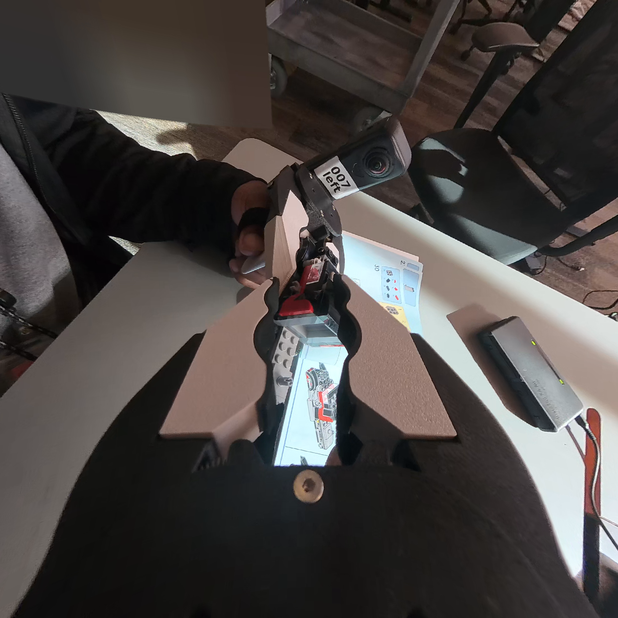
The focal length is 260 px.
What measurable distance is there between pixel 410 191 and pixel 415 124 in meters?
0.676

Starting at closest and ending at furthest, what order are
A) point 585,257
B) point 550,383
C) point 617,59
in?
1. point 550,383
2. point 617,59
3. point 585,257

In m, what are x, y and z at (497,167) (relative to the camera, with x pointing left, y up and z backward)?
(-0.666, 0.500, -0.918)

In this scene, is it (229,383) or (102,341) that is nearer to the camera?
(229,383)

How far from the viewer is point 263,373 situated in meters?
0.079

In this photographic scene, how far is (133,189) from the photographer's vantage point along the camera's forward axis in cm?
28.7

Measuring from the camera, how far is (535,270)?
1460mm

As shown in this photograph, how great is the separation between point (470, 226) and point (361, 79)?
113.9 cm

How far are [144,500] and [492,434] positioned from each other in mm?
80

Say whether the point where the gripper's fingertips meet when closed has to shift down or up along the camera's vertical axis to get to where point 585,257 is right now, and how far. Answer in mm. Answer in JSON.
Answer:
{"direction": "up", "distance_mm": 305}

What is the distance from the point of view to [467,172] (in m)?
0.877

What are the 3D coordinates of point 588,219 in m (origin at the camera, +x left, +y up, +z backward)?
(-1.907, 0.613, -1.766)

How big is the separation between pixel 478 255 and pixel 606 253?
210.7 cm

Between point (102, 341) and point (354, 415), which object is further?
point (102, 341)

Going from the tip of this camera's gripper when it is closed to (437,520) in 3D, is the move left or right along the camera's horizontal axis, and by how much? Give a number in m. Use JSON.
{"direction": "right", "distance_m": 0.024}

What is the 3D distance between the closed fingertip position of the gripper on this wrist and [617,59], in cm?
122.8

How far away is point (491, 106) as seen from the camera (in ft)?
6.813

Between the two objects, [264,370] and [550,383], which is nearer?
[264,370]

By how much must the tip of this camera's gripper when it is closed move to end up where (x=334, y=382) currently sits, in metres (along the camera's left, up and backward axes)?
(-0.029, -0.096, -0.135)

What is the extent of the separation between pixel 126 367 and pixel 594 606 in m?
0.522

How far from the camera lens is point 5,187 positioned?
0.738ft

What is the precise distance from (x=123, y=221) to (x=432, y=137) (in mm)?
999

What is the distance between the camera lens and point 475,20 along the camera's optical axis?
7.763ft

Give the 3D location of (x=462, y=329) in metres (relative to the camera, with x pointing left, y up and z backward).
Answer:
(-0.202, -0.027, -0.340)

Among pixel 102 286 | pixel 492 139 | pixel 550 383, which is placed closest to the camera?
pixel 550 383

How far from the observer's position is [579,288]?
1.505 meters

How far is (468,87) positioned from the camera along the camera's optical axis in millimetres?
2106
